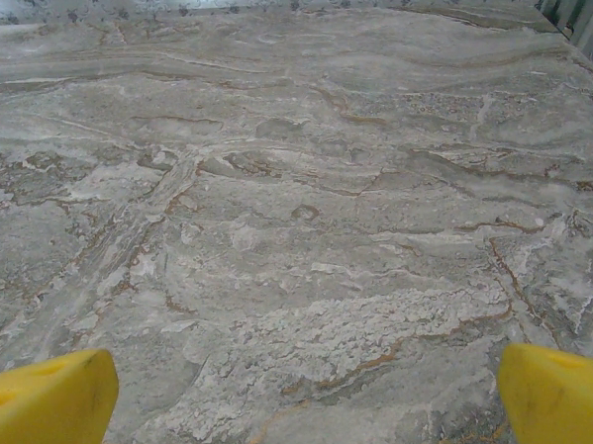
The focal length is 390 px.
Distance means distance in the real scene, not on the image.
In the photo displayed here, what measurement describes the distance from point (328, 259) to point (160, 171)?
0.120 m

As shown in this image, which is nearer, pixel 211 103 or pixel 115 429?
pixel 115 429

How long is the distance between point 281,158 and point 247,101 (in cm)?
6.9

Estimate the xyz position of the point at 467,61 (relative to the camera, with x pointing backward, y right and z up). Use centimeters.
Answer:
(-29.5, 13.3, 12.5)

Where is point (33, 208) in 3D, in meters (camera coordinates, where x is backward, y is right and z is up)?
(-0.223, -0.151, 0.008)

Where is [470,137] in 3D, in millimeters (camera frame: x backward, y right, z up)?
(-244, 112, 54)

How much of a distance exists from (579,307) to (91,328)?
21.8 centimetres

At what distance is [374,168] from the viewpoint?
231 millimetres

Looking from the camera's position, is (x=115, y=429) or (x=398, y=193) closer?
(x=115, y=429)

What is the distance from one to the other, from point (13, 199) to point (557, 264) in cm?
29.8

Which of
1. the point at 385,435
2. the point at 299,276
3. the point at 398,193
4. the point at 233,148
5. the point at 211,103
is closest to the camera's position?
the point at 385,435

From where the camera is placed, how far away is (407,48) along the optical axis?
309 millimetres

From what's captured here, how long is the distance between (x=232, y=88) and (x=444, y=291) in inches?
8.31

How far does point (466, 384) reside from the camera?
0.150 m

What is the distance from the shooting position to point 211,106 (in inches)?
11.00

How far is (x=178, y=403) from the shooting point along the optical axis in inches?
5.97

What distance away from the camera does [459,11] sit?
35.2 centimetres

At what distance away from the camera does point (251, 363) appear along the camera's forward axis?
0.160m

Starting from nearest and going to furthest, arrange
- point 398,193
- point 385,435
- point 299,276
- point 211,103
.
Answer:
point 385,435, point 299,276, point 398,193, point 211,103

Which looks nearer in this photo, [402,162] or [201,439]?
[201,439]

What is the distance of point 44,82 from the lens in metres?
0.311

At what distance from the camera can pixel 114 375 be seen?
9.7 cm

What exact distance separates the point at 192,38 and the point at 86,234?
21.7 centimetres
